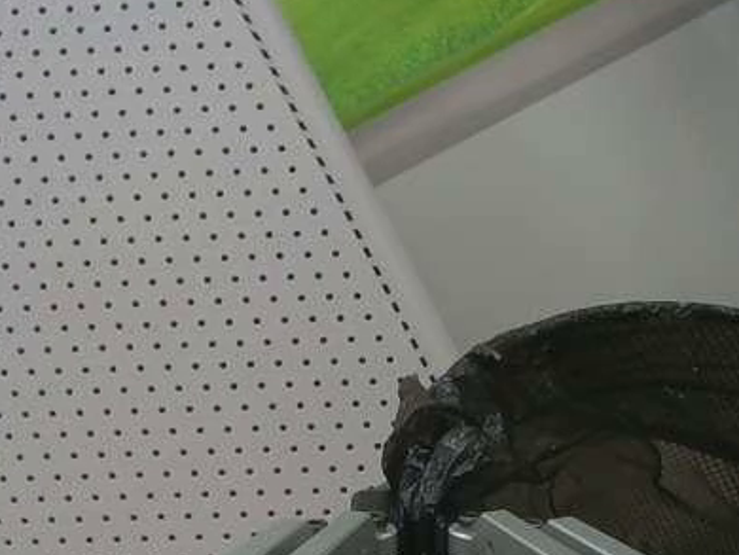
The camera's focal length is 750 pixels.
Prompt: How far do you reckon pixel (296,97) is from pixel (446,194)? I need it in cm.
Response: Approx. 53.3 cm.

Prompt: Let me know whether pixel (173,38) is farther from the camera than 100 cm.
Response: No.

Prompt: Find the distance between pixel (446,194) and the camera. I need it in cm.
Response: Approx. 103.1 cm.

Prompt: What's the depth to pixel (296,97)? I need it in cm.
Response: Approx. 52.1 cm.

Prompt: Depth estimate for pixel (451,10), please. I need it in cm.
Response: Approx. 104.7 cm.

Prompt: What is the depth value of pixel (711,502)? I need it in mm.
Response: Approx. 296 mm.

